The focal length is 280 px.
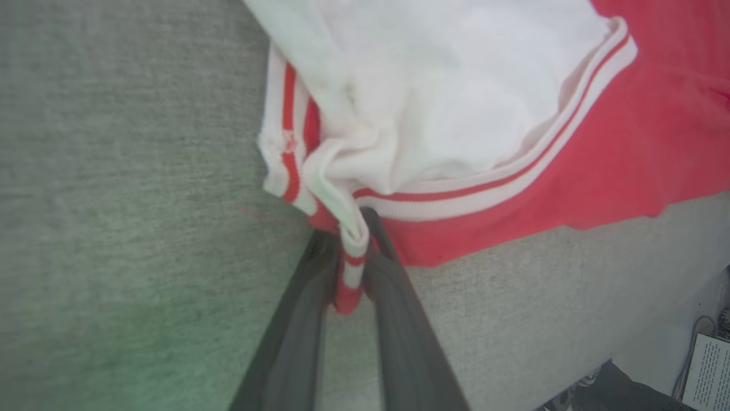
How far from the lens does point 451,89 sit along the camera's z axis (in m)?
0.087

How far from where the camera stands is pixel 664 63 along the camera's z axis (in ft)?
0.437

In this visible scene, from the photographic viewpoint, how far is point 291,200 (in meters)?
0.078

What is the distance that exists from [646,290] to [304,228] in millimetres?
241

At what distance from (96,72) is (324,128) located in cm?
5.7

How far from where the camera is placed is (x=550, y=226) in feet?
0.409

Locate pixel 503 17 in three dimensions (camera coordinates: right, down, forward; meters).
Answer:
(0.048, -0.061, 0.094)

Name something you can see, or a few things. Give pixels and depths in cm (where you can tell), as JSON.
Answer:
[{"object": "printed paper", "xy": [704, 370]}, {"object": "garment", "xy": [455, 114], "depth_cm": 8.8}]

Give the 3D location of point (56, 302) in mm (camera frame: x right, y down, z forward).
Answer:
(-78, 27, 66)

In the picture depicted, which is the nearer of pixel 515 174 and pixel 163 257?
pixel 163 257

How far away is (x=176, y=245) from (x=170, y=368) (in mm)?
38

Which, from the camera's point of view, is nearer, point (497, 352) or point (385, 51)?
point (385, 51)

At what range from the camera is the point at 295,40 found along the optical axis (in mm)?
70

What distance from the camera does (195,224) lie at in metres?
0.076

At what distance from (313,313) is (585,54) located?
140mm

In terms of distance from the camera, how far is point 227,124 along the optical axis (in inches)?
3.00

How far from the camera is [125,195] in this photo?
2.73 inches

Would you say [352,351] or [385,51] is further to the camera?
[352,351]
